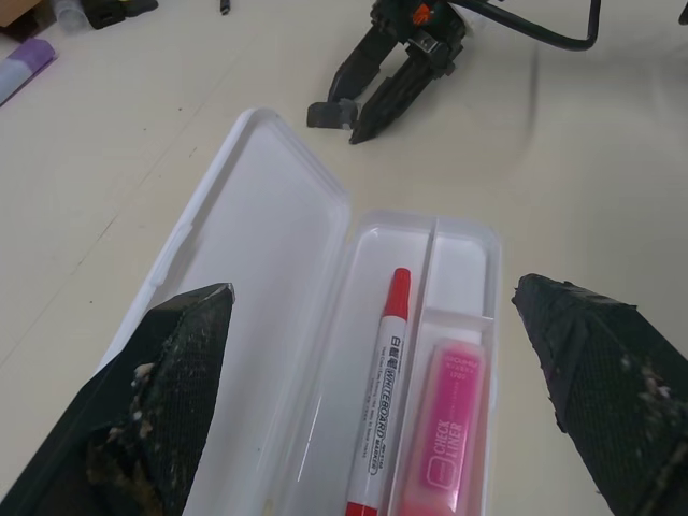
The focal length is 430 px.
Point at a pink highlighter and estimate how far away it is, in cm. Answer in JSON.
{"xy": [438, 477], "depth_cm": 17.8}
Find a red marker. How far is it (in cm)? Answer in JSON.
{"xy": [373, 461], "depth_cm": 18.5}
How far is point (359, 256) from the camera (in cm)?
25.2
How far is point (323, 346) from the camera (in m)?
0.221
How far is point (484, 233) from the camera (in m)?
0.247
